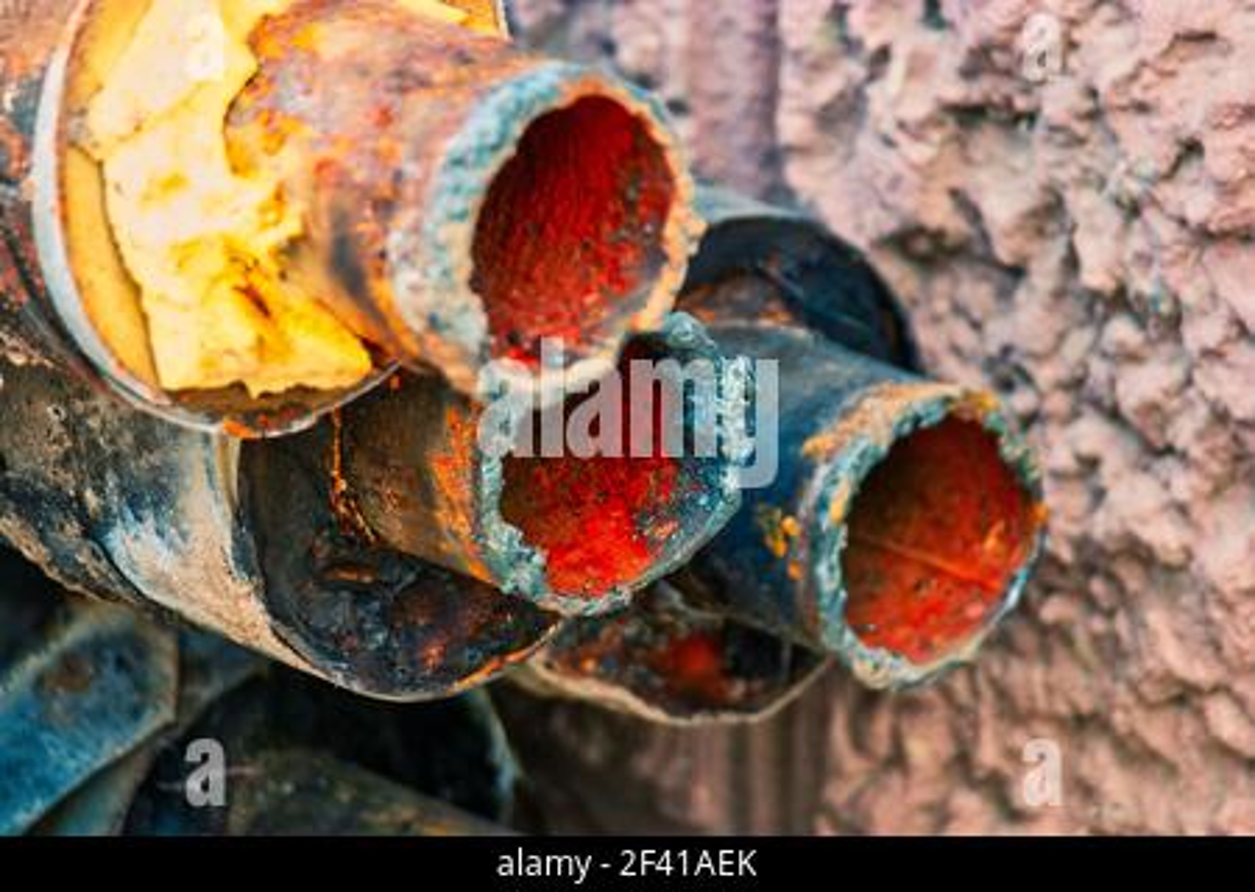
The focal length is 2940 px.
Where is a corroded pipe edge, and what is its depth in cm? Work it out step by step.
Position in the image: (455, 229)
Edge pixels: (442, 369), (614, 79)
Apparent size = √((614 − 442)² + (369 − 79)²) = 337 px
Physical size ≈ 7.5 cm
Distance = focal length × physical size / apparent size = 2940 × 7.5 / 337 = 65.4 cm
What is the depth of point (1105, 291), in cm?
93.0
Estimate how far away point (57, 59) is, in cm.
69.4
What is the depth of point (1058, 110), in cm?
92.9
